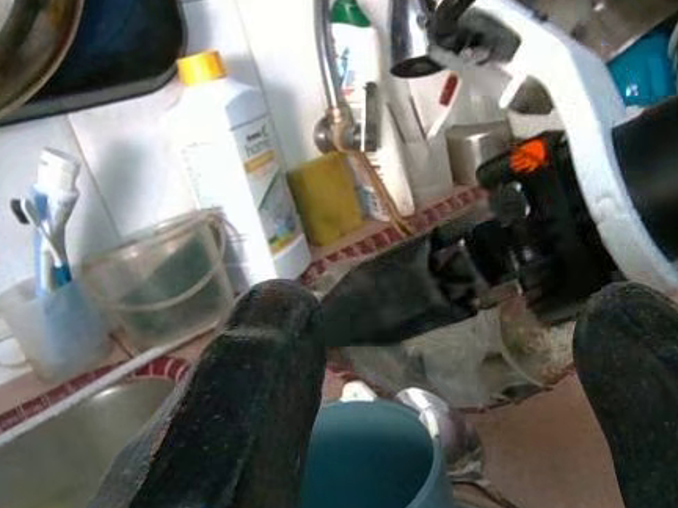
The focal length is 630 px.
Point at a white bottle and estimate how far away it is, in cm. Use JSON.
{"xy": [223, 134], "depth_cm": 55.0}
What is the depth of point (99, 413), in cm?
52.3
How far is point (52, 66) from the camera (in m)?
0.489
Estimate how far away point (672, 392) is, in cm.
7.2
